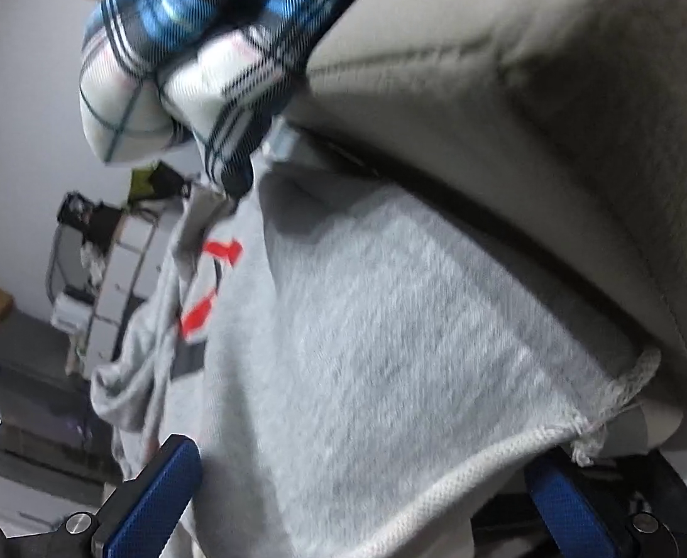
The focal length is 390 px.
Distance of the blue plaid cloth @ (190, 16) from the lens (cm)? Answer in JSON.
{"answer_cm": 8.2}
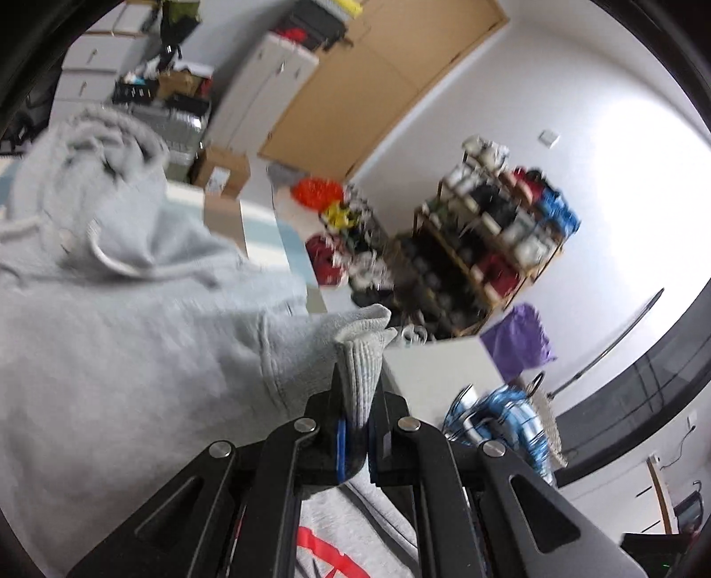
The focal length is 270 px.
Distance of pixel (328, 155) from the lens (cm)? Answer in JSON.
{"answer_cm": 172.1}
